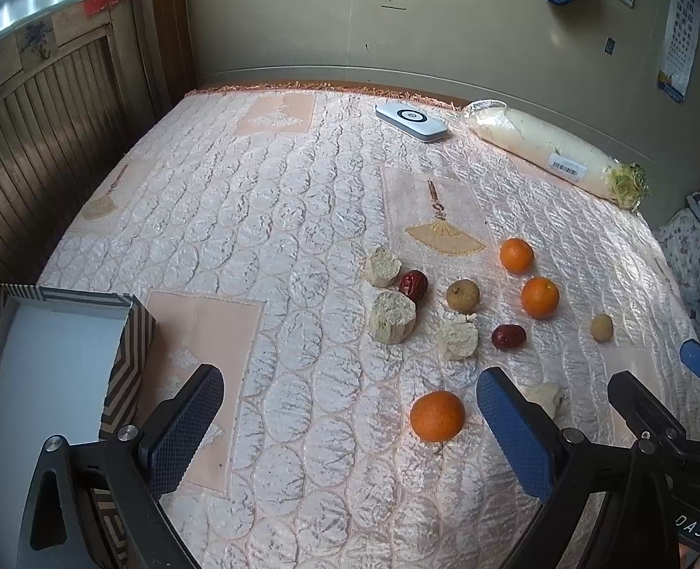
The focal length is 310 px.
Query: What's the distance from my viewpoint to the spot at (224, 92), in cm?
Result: The depth of the spot at (224, 92) is 44.7 cm.
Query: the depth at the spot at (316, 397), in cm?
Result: The camera is separated from the spot at (316, 397) by 18.3 cm.
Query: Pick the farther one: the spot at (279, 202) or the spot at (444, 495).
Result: Measured from the camera, the farther of the spot at (279, 202) and the spot at (444, 495) is the spot at (279, 202).
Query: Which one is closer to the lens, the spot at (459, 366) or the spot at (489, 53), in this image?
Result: Of the spot at (459, 366) and the spot at (489, 53), the camera is closer to the spot at (459, 366).
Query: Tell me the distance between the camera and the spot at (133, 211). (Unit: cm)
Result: Relative to the camera, the spot at (133, 211) sits at a depth of 26.6 cm.
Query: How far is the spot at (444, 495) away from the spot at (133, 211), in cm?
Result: Between the spot at (444, 495) and the spot at (133, 211), the distance is 37.9 cm.
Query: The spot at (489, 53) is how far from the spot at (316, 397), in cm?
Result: The distance from the spot at (316, 397) to the spot at (489, 53) is 77.1 cm.
